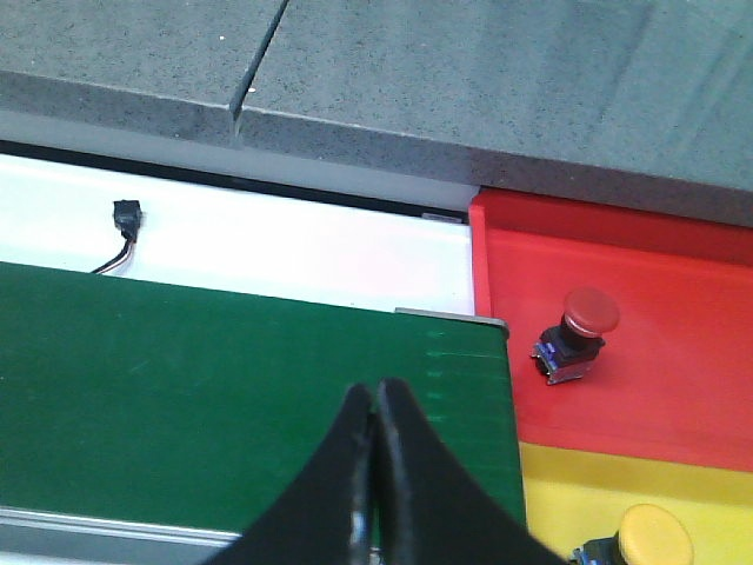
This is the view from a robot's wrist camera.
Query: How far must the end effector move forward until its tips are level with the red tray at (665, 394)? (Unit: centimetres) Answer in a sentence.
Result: Depth-wise, along the approach, the red tray lies in front of the fingers by 29.2 cm.
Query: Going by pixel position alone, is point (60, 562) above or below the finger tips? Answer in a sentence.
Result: Point (60, 562) appears below the finger tips in the photo.
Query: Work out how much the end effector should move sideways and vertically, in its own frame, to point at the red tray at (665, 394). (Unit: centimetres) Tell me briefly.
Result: You'd move 22.0 cm to the right and 17.8 cm down.
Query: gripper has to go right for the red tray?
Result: Yes.
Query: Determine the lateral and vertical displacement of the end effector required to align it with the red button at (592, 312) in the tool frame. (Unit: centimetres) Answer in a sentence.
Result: It's 14.5 cm to the right and 9.7 cm down in the gripper's frame.
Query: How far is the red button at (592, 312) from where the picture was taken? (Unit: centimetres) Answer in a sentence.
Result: From the viewpoint of this photo, the red button at (592, 312) is 39.8 cm away.
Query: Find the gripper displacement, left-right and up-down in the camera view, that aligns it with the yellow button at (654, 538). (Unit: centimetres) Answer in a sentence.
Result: To line the gripper up with the yellow button at (654, 538), it should move 14.1 cm to the right and 16.5 cm down.
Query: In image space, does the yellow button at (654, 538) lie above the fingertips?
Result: No.
